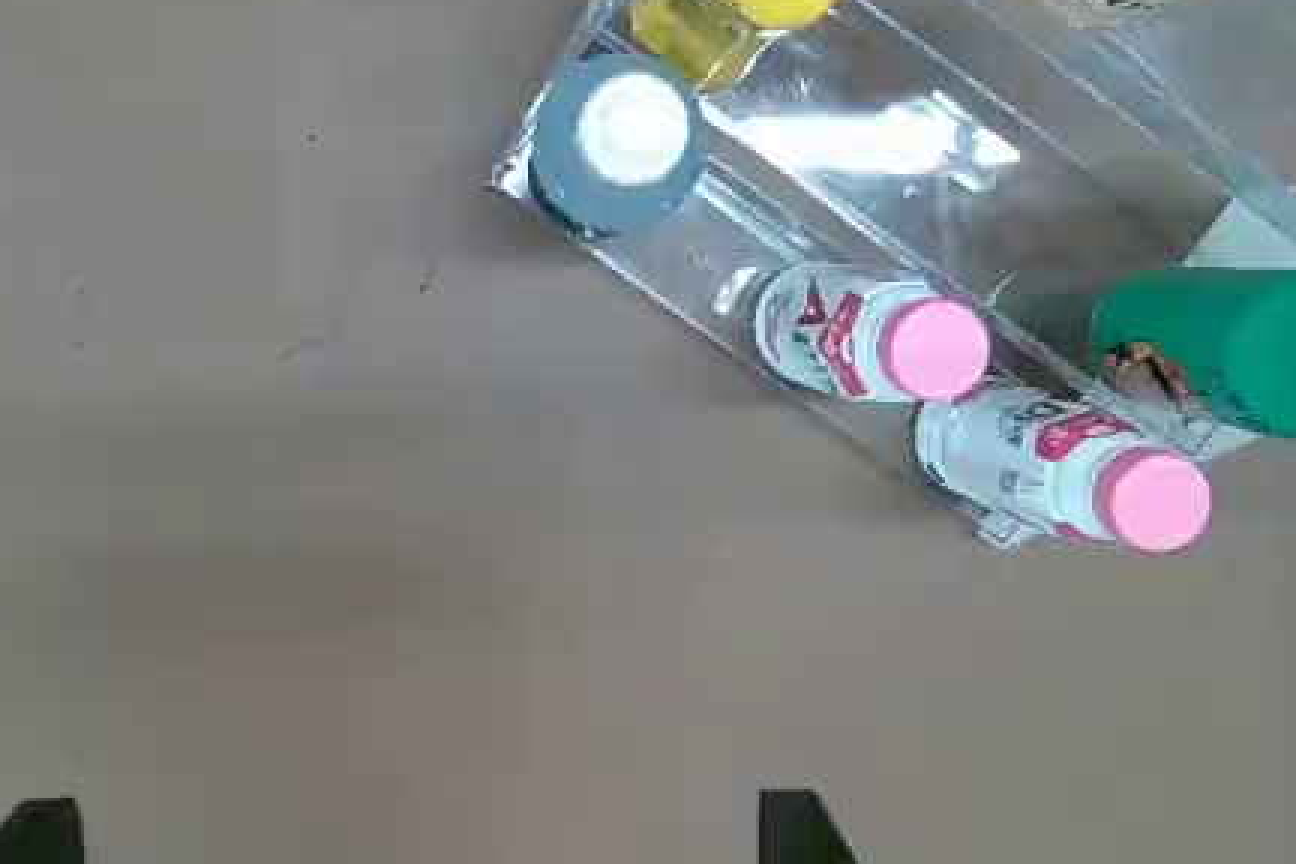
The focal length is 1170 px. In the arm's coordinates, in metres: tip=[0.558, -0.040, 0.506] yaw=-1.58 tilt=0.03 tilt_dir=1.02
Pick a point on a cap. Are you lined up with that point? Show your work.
Cap: pixel (1147, 496)
Spot straight below the gripper: (506, 401)
Gap right in the picture: about 0.255 m
Gap up in the picture: about -0.017 m
Picture right, in the arm's axes = (cos(yaw), sin(yaw)) = (cos(-1.58), sin(-1.58)) = (-0.009, -1.000)
Picture up, in the arm's axes = (-sin(yaw), cos(yaw)) = (1.000, -0.009)
Move = gap right * picture right + gap up * picture up = 0.255 * (-0.009, -1.000) + (-0.017) * (1.000, -0.009) = (-0.019, -0.255) m
Goal = tip + move = (0.558, -0.040) + (-0.019, -0.255) = (0.539, -0.295) m
Length of the move = sqrt((-0.019)^2 + (-0.255)^2) = 0.256 m
Lined up (within 0.02 m)? 0.256 >= 0.02, so no
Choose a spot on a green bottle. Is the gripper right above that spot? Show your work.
Green bottle: pixel (1288, 352)
Spot straight below the gripper: (506, 401)
Gap right in the picture: about 0.289 m
Gap up in the picture: about 0.042 m
Picture right, in the arm's axes = (cos(yaw), sin(yaw)) = (cos(-1.58), sin(-1.58)) = (-0.009, -1.000)
Picture up, in the arm's axes = (-sin(yaw), cos(yaw)) = (1.000, -0.009)
Move = gap right * picture right + gap up * picture up = 0.289 * (-0.009, -1.000) + 0.042 * (1.000, -0.009) = (0.039, -0.289) m
Goal = tip + move = (0.558, -0.040) + (0.039, -0.289) = (0.597, -0.329) m
Length of the move = sqrt(0.039^2 + (-0.289)^2) = 0.292 m
Lined up (within 0.02 m)? 0.292 >= 0.02, so no
